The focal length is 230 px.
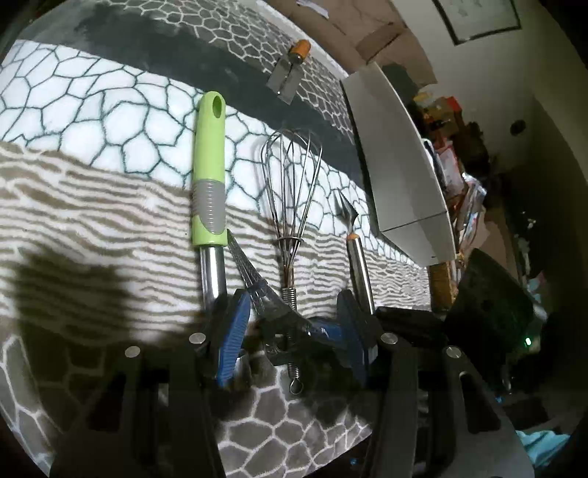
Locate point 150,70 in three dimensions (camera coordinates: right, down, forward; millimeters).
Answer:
(-111, -131, 114)

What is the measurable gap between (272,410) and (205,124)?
20.5 centimetres

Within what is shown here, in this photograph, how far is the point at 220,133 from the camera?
0.455 ft

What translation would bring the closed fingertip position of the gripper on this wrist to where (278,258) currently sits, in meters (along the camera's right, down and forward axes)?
(-0.011, -0.019, 0.038)

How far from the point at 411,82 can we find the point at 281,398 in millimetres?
1987

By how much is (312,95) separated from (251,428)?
402 mm

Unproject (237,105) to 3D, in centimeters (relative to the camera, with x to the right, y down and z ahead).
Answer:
(-5.0, -11.8, 17.6)

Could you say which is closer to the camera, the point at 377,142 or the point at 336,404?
the point at 336,404

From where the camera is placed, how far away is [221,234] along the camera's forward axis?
0.126 m

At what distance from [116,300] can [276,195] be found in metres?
0.141

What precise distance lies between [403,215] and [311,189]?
0.144 metres

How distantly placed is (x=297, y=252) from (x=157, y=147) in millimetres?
132

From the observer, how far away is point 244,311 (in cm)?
10.6

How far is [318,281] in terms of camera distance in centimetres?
19.7

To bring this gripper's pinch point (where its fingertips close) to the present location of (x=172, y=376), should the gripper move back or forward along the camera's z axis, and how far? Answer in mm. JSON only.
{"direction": "back", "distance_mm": 76}

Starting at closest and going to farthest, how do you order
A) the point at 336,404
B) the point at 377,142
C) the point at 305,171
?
the point at 336,404 < the point at 305,171 < the point at 377,142

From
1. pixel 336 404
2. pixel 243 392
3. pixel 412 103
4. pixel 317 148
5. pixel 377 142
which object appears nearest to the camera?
pixel 243 392

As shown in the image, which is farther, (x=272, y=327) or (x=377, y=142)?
(x=377, y=142)

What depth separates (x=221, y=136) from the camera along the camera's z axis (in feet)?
0.454

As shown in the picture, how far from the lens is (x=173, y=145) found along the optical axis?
4.89 inches

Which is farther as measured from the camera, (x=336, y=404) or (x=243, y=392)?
(x=336, y=404)

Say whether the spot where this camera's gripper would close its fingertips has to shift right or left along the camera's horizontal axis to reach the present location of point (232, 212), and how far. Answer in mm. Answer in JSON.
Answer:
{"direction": "left", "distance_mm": 40}

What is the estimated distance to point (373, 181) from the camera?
328mm

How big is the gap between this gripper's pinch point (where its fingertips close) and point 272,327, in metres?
0.026

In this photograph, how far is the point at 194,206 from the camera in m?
0.124

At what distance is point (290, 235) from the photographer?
0.182 meters

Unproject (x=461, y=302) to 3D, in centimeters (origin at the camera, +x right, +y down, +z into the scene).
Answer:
(13.3, 5.2, 13.7)
